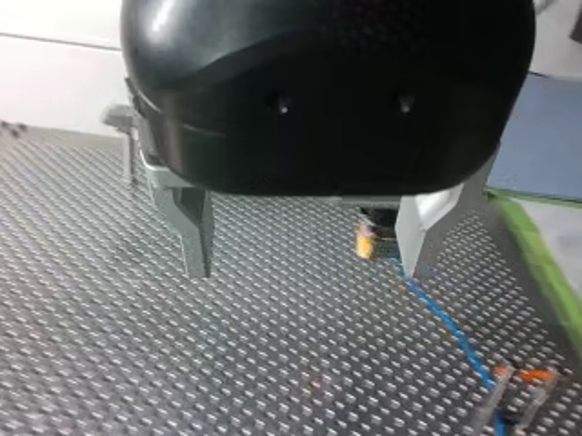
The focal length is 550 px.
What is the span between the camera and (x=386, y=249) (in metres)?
0.533

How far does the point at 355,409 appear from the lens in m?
0.478

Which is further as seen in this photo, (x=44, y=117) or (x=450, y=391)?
(x=44, y=117)

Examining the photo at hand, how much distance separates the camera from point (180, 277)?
0.608 meters

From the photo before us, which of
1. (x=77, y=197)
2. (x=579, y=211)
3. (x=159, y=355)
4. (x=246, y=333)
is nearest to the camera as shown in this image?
(x=159, y=355)

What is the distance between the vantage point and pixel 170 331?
52.9 cm

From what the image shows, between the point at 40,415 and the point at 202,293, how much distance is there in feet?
0.680

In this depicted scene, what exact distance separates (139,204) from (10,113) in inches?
33.32

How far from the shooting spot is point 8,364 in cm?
46.4

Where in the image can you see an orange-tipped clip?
(528, 376)

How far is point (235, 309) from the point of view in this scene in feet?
1.882

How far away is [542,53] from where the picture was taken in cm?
150.7

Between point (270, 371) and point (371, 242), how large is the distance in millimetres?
155

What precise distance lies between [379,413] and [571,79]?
1369mm

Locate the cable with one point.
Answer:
(446, 318)

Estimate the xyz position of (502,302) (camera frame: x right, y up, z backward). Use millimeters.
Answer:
(248, -99, -657)

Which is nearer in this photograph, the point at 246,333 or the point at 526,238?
the point at 246,333

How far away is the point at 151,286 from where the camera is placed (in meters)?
0.587

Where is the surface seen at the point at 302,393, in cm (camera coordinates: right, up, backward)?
(1.1, -15.7, -49.0)
